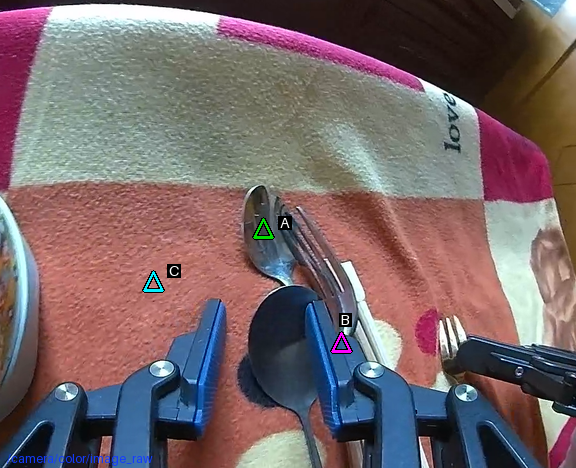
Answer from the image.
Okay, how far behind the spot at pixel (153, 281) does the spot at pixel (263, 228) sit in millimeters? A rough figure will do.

about 24 millimetres

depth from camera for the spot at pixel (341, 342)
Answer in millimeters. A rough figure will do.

about 96 millimetres

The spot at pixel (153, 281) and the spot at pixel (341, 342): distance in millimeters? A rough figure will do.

about 77 millimetres

